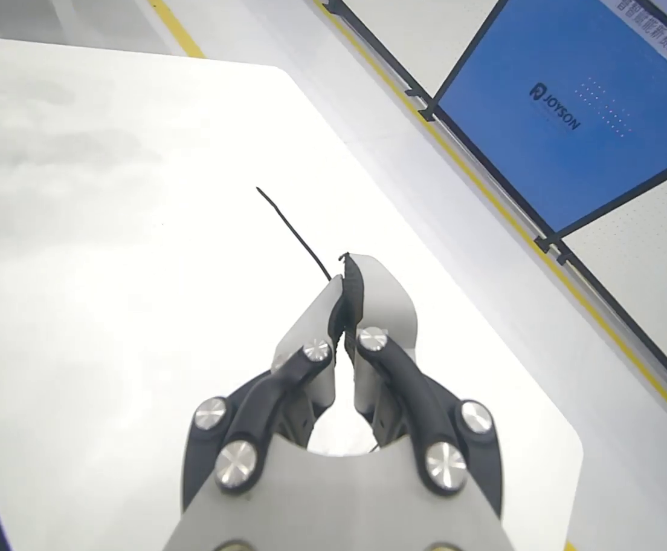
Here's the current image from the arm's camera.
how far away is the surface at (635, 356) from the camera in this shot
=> Approximately 147.9 centimeters.
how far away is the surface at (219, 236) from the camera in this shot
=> Approximately 38.2 centimeters.
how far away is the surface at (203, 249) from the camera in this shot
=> Approximately 36.8 centimeters.
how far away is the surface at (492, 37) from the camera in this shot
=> Approximately 151.6 centimeters.
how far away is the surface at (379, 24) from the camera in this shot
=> Approximately 201.2 centimeters.
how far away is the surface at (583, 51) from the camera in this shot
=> Approximately 123.9 centimeters.
